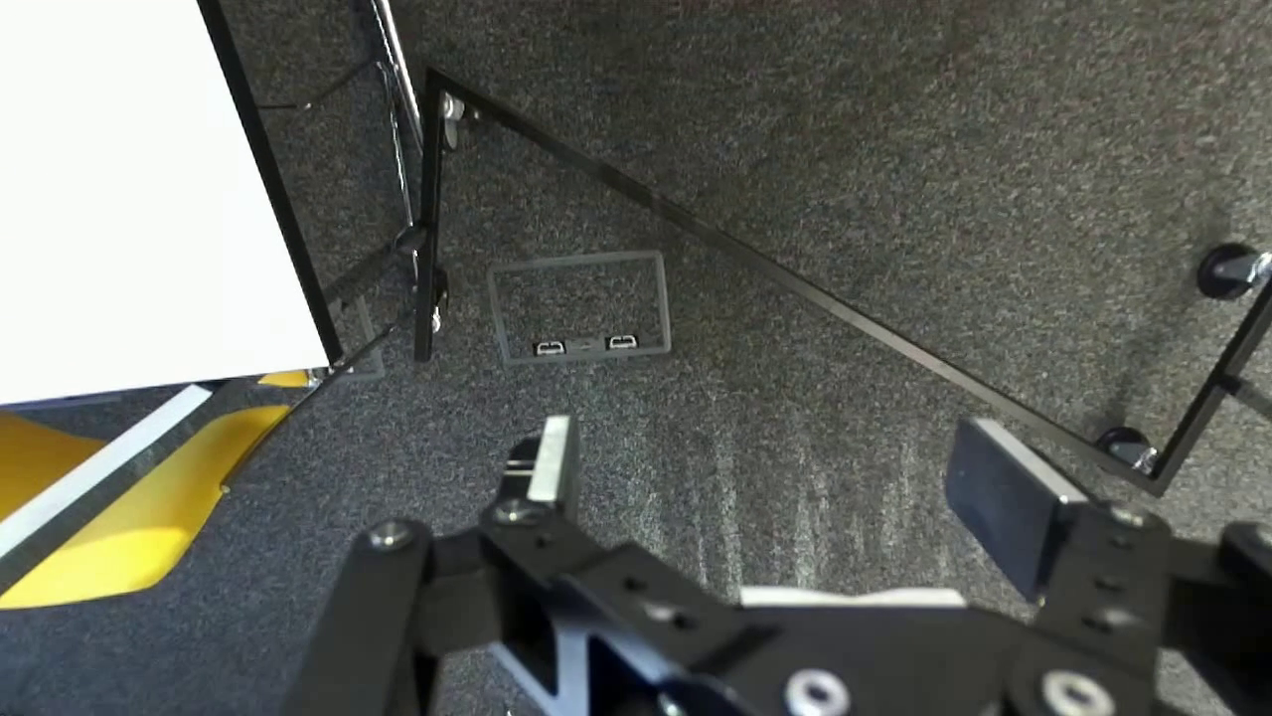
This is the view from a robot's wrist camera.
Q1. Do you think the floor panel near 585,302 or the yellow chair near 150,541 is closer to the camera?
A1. yellow chair

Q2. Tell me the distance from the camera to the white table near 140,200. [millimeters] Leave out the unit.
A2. 520

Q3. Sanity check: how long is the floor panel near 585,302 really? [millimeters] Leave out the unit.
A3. 352

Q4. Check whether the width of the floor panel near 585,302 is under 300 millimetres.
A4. Yes

